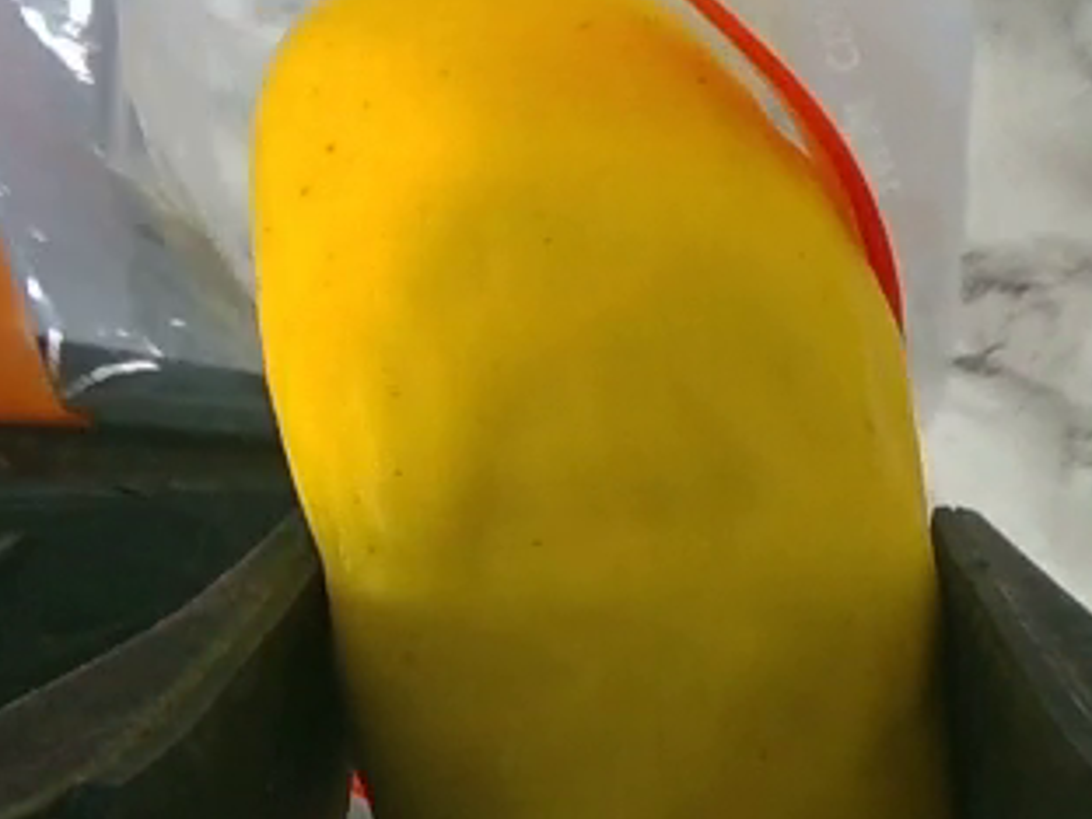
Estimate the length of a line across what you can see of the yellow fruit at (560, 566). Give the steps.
Actual span: about 5.2 cm
Endpoints: (337, 620), (919, 480)
Span in the image = sqrt((919 - 337)^2 + (620 - 480)^2) = 599 px
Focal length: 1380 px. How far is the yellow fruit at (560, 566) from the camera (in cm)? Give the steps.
Depth = focal length * actual span / span in the image = 1380 * 5.2 / 599 = 12.0 cm
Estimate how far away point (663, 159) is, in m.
0.116
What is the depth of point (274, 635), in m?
0.104
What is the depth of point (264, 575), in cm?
11.8
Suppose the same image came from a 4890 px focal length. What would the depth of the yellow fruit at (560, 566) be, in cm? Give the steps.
Depth = focal length * actual span / span in the image = 4890 * 5.2 / 599 = 42.5 cm
